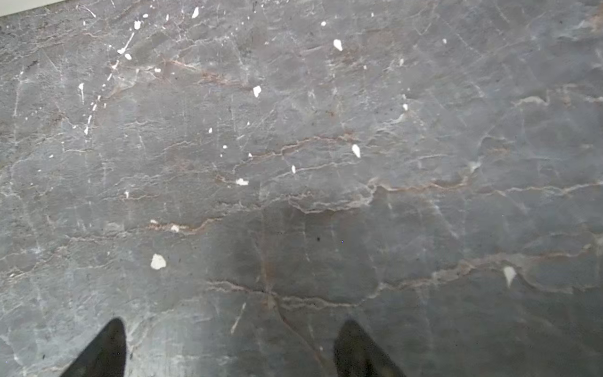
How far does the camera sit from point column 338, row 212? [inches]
It's 6.3in away.
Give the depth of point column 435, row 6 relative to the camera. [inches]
It's about 7.2in away.
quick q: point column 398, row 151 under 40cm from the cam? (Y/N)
Y
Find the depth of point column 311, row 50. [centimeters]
Somewhere near 17.3cm.
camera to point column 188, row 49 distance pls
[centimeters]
Approximately 16.8cm.
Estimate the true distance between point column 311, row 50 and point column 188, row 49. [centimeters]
Just about 7.0cm.
